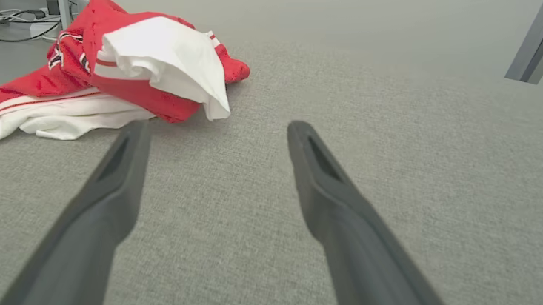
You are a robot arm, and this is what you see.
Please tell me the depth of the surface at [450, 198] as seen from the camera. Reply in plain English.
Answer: The camera is 263 mm from the surface at [450, 198].
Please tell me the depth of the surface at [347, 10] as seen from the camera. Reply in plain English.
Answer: The camera is 732 mm from the surface at [347, 10].
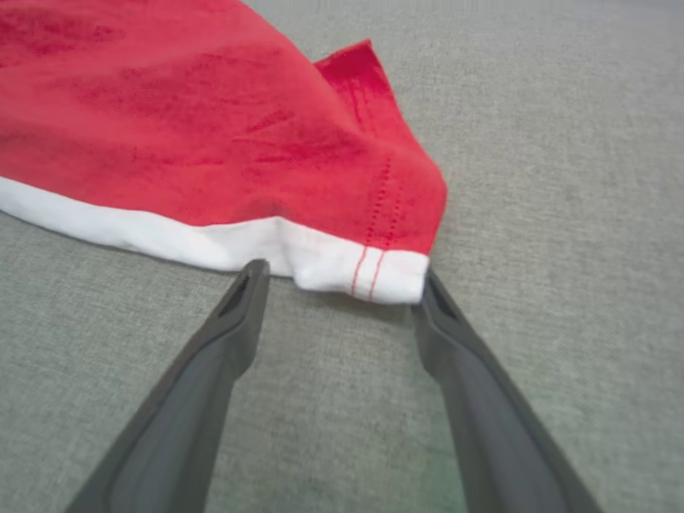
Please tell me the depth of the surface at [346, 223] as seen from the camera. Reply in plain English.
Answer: The camera is 106 mm from the surface at [346, 223].
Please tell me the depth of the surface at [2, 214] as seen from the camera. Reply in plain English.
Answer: The camera is 144 mm from the surface at [2, 214].
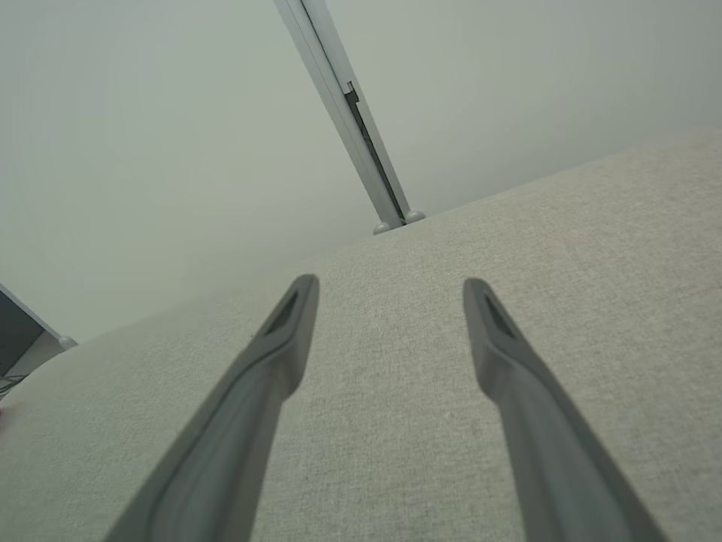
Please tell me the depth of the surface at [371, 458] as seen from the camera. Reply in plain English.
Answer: The camera is 203 mm from the surface at [371, 458].
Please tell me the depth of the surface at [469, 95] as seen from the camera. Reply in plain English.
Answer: The camera is 597 mm from the surface at [469, 95].
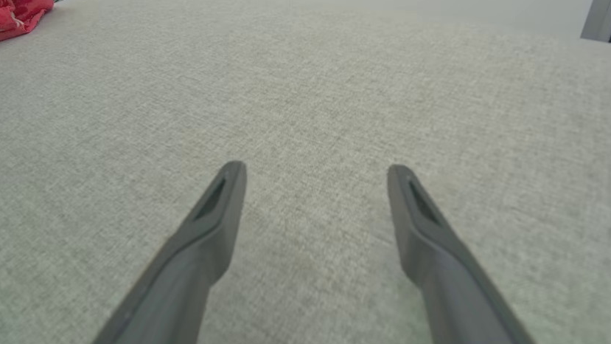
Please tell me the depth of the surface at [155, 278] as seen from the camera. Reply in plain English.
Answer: The camera is 72 mm from the surface at [155, 278].
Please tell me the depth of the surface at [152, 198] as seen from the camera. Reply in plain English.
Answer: The camera is 139 mm from the surface at [152, 198].
